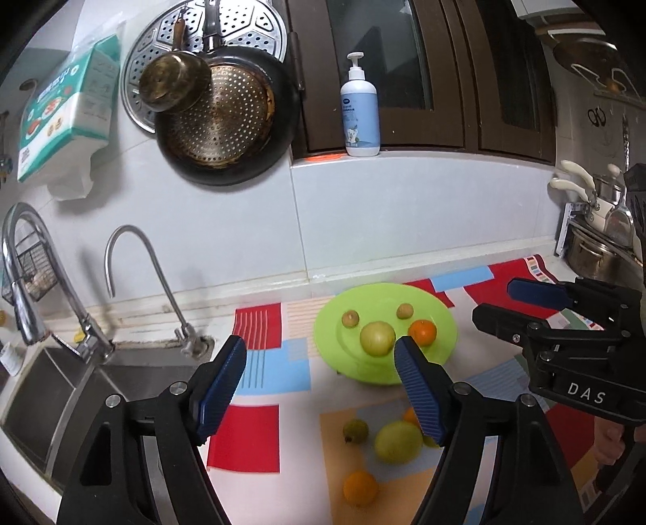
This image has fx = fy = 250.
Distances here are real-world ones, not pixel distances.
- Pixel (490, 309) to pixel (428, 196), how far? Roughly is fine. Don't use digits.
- Thirty-four centimetres
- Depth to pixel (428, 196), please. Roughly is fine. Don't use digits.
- Forty centimetres
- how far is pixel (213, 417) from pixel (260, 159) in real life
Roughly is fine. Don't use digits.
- Thirty-three centimetres
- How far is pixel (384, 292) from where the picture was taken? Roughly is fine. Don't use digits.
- Forty-four centimetres
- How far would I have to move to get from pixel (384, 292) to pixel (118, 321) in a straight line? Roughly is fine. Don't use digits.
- Sixty-one centimetres
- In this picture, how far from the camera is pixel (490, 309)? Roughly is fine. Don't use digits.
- Twelve centimetres
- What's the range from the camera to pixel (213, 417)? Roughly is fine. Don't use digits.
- Seven centimetres
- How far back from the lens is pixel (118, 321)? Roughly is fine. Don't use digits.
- Forty-five centimetres
